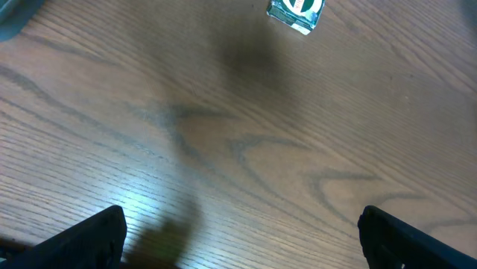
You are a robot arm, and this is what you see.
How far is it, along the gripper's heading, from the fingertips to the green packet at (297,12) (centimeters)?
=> 25.5 centimeters
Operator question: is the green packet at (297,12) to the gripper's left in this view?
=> no
